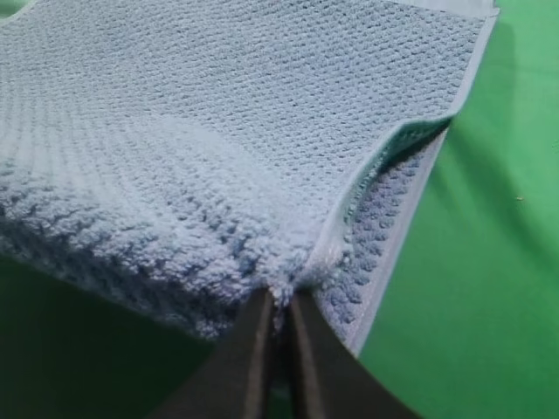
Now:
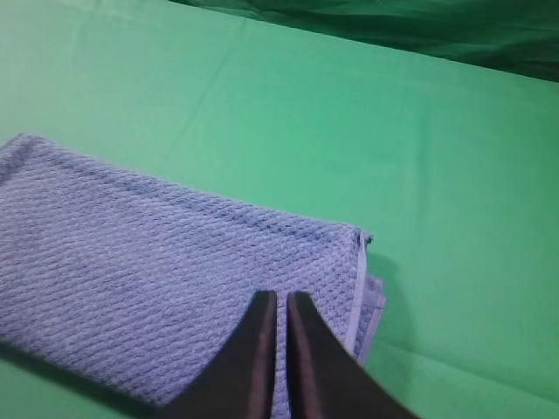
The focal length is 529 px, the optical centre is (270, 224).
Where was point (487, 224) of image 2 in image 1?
out of view
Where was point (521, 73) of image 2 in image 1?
out of view
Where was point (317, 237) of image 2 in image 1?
out of view
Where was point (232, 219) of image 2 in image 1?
out of view
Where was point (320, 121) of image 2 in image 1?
out of view
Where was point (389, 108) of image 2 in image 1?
out of view
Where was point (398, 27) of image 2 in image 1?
out of view
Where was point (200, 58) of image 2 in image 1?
out of view
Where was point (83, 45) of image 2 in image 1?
out of view
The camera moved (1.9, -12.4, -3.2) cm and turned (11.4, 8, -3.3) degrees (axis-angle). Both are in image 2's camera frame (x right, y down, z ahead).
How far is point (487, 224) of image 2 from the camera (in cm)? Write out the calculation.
Match in image 1: out of view, so can't triangulate
Estimated depth ~ 51.2 cm
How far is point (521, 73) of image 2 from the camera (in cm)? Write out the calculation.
Match in image 1: out of view, so can't triangulate
Estimated depth ~ 63.7 cm
